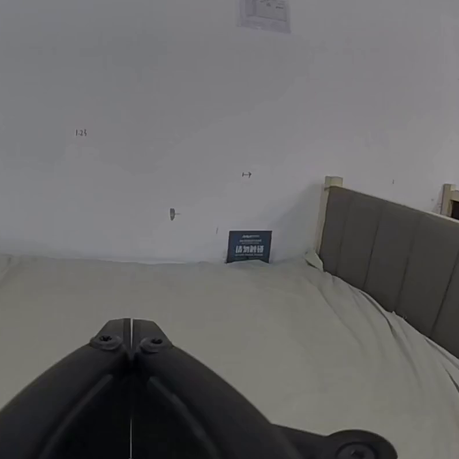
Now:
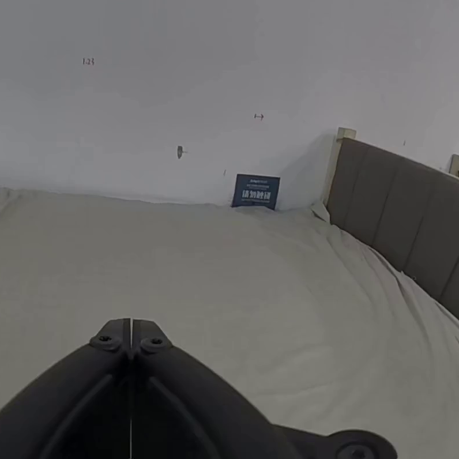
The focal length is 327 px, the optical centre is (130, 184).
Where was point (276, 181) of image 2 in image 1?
[268, 234]
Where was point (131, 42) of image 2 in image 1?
[120, 112]
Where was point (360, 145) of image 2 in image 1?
[346, 191]
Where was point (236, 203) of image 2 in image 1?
[230, 259]
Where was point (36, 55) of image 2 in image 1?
[31, 127]
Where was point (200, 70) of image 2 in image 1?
[187, 134]
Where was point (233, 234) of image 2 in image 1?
[226, 291]
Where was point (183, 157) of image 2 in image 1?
[176, 219]
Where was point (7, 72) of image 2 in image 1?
[5, 143]
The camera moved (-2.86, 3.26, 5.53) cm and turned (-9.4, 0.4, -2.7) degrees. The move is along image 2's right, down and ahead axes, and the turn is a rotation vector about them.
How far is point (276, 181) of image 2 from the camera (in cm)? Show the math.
Match in image 1: (268, 234)
Lens distortion: too large to triangulate
Estimated depth ≈ 116.8 cm
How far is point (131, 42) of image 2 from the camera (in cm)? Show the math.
Match in image 1: (120, 112)
Lens distortion: too large to triangulate
Estimated depth ≈ 103.4 cm
